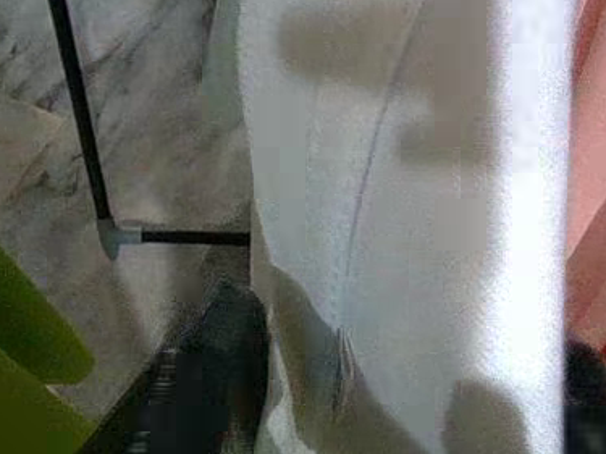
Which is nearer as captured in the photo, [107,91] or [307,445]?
[307,445]

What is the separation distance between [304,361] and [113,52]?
1.050 metres

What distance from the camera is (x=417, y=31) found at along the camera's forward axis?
68mm

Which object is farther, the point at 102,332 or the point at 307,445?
the point at 102,332

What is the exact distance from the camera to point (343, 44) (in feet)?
0.246

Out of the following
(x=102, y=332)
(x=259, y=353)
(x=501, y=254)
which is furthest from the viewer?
(x=102, y=332)

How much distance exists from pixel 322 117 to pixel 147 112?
96.0 centimetres

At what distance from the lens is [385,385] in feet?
0.240

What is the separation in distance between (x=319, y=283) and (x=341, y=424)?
19 mm

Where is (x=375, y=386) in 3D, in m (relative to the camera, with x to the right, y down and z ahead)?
(0.008, 0.019, 0.075)

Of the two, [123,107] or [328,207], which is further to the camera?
[123,107]

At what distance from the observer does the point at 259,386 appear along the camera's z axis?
8.7 centimetres

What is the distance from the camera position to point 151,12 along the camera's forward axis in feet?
3.613

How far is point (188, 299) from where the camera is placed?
84.7 centimetres

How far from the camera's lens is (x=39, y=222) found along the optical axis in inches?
35.14

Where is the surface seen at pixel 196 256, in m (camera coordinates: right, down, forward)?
(-0.143, 0.040, 0.879)

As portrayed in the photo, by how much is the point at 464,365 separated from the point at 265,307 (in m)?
0.038

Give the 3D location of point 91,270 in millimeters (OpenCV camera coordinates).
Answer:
(-278, 58, 860)

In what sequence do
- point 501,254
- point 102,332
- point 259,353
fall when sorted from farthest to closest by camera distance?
point 102,332
point 259,353
point 501,254

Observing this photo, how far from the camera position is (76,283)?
2.793 feet

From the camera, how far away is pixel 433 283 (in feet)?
0.212

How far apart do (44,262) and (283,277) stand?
84.5 centimetres
